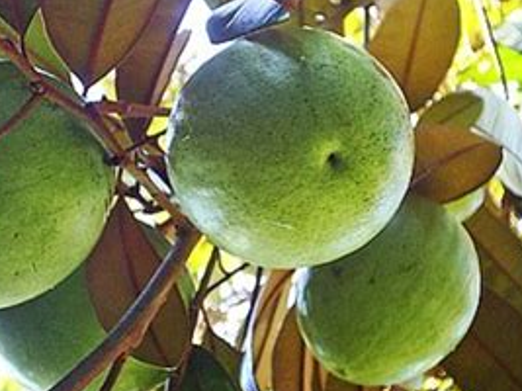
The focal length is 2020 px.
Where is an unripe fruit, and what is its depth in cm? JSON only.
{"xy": [290, 147], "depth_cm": 56.1}
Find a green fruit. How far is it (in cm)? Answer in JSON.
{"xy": [4, 190], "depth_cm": 58.5}
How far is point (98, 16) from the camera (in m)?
0.595
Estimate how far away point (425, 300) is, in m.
0.653
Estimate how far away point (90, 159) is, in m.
0.600
